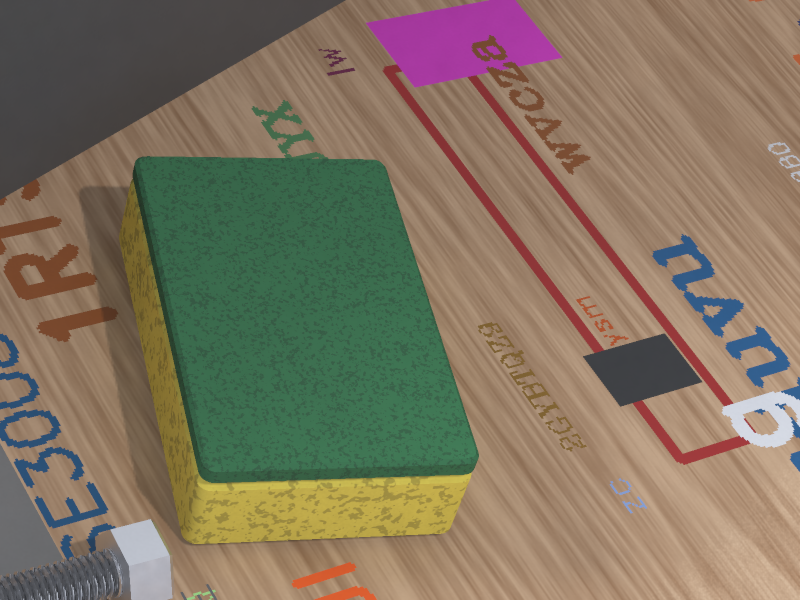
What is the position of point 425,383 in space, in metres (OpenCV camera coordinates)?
(0.006, 0.020, 0.564)

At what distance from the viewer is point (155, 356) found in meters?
0.575

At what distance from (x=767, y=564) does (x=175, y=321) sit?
16.4 centimetres

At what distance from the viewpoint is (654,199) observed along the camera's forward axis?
0.681 m

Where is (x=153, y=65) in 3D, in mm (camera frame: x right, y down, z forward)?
(-68, -65, 639)

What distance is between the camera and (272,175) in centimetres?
60.3

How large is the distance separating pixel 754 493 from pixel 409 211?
12.6cm

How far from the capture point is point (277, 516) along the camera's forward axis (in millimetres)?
549

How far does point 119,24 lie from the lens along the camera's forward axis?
61.0 centimetres

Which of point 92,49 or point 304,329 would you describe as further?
point 92,49

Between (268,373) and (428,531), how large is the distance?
0.057m

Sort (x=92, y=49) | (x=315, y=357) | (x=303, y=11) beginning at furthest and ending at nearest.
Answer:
(x=303, y=11)
(x=92, y=49)
(x=315, y=357)

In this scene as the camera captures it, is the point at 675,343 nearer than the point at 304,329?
No

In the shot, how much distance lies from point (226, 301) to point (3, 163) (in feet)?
0.265

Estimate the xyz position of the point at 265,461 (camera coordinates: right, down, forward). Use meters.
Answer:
(-0.031, 0.037, 0.535)

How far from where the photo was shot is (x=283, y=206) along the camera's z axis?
23.47 inches

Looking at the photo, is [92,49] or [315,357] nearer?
[315,357]

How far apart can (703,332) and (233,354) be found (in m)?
0.154

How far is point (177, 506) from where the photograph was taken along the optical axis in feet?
1.817

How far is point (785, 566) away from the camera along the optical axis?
0.592m

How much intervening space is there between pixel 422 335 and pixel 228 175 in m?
0.069

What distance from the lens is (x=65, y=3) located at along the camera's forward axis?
58.2cm

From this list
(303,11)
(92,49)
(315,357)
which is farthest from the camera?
(303,11)
